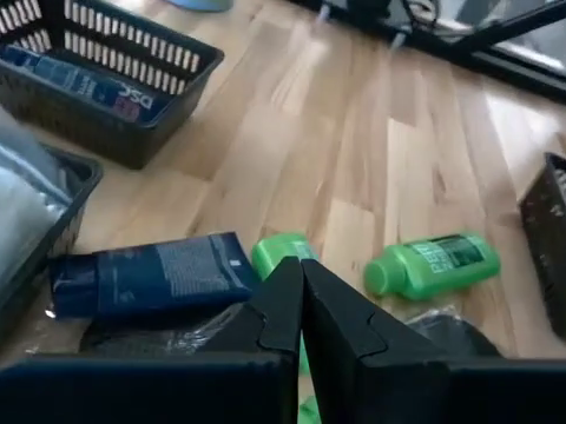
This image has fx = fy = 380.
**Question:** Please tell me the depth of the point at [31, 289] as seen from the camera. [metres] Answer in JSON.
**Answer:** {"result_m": 0.159}

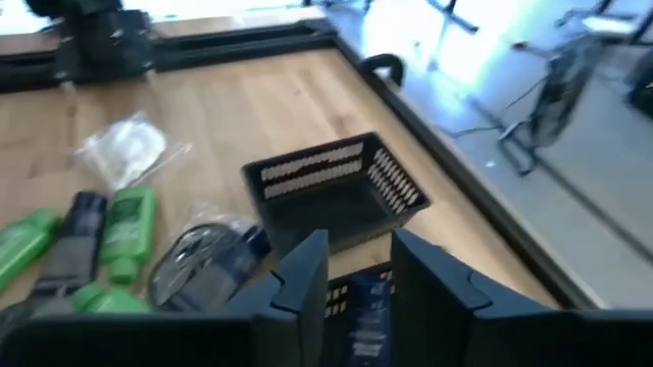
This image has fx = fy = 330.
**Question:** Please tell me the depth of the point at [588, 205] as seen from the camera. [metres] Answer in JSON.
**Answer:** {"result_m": 1.539}

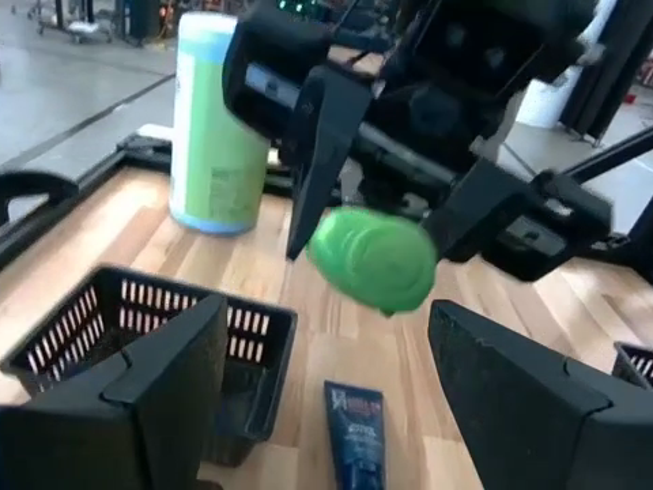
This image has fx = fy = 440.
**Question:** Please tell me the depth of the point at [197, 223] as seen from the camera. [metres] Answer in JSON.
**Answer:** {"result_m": 0.482}

